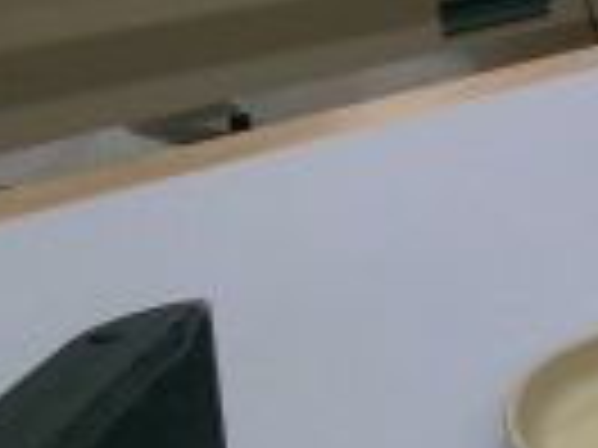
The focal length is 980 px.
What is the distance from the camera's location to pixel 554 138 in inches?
16.51

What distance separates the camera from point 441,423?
0.823ft

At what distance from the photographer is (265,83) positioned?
1503mm

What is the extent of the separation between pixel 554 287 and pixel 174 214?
164 millimetres

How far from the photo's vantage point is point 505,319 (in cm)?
29.1

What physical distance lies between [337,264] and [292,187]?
76mm

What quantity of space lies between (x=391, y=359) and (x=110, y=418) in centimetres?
20.8

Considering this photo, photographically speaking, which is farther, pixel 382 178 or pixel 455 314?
pixel 382 178

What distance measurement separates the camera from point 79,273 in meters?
0.369

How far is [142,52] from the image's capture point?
142.9cm

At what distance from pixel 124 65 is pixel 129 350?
137.4 centimetres

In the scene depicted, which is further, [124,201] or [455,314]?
[124,201]

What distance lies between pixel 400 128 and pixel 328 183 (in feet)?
0.210

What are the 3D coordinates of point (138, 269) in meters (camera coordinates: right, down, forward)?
(-0.054, 0.016, 0.367)

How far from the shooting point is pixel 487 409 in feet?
0.828

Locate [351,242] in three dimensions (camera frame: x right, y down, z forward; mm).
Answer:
(19, 7, 357)

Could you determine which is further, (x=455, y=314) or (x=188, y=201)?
(x=188, y=201)

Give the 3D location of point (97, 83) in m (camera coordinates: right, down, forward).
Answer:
(-0.257, -0.186, 1.429)

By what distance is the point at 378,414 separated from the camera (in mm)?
260

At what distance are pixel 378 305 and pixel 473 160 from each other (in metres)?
0.122

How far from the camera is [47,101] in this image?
1.415 meters
